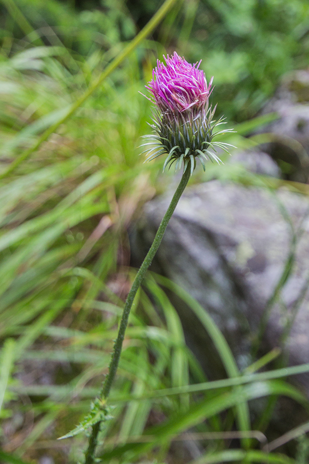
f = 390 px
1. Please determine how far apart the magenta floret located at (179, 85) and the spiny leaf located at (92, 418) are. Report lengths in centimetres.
11.5 cm
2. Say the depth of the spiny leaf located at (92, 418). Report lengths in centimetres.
13.2 cm
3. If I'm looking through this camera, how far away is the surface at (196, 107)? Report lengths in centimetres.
13.0 cm
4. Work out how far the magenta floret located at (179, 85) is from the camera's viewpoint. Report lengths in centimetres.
12.5 cm
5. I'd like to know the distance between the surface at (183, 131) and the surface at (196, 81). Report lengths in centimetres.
1.7 cm
